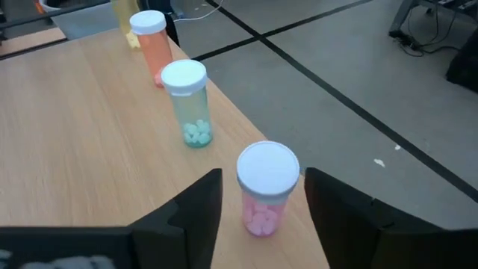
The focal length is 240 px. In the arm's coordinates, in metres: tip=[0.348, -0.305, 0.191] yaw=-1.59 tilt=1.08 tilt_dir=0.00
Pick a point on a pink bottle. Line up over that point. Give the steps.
Pink bottle: pixel (266, 186)
Spot straight below the gripper: (263, 176)
Offset right in the picture: about -0.001 m
Offset up in the picture: about -0.010 m
Picture right, in the arm's axes = (cos(yaw), sin(yaw)) = (cos(-1.59), sin(-1.59)) = (-0.019, -1.000)
Picture up, in the arm's axes = (-sin(yaw), cos(yaw)) = (1.000, -0.019)
Move = offset right * picture right + offset up * picture up = -0.001 * (-0.019, -1.000) + (-0.010) * (1.000, -0.019) = (-0.010, 0.001) m
New position = tip + move = (0.348, -0.305) + (-0.010, 0.001) = (0.338, -0.304) m
Distance to move = sqrt((-0.010)^2 + 0.001^2) = 0.010 m
Lined up already (within 0.02 m)? 0.010 < 0.02, so yes
